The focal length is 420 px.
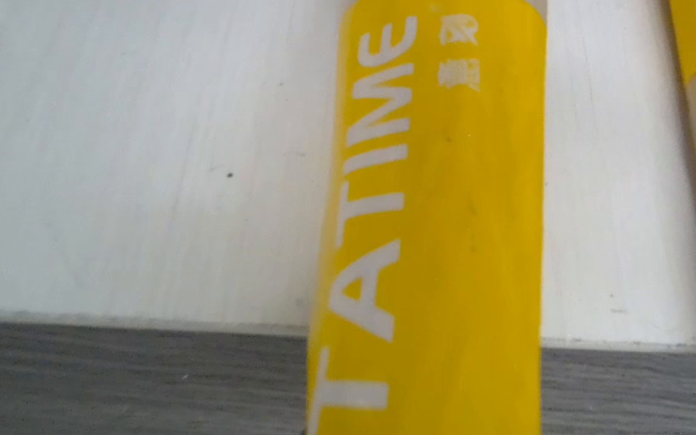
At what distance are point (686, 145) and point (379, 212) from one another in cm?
15.2

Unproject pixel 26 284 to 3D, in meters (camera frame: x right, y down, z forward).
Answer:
(-0.083, 0.016, 0.122)

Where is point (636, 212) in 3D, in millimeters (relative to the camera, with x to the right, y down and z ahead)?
(104, -2, 138)

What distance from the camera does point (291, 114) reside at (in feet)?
0.472

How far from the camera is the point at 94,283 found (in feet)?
0.404

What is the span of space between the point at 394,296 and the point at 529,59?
6.1 centimetres

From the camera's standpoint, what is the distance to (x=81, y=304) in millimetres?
121

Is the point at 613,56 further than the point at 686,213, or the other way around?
the point at 613,56

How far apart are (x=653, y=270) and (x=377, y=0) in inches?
4.80

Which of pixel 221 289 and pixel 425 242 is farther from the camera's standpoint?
pixel 221 289

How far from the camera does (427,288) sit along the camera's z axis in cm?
6.7

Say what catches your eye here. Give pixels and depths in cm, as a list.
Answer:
- yellow PASTATIME pack [444,177]: 7.4 cm

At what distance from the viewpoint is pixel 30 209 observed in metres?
0.129

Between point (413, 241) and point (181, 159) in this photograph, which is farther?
point (181, 159)

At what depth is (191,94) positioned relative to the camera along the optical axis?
144 mm

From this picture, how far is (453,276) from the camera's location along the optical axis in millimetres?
68

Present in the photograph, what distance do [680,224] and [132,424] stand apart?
0.713ft

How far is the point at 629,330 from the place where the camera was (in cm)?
12.4
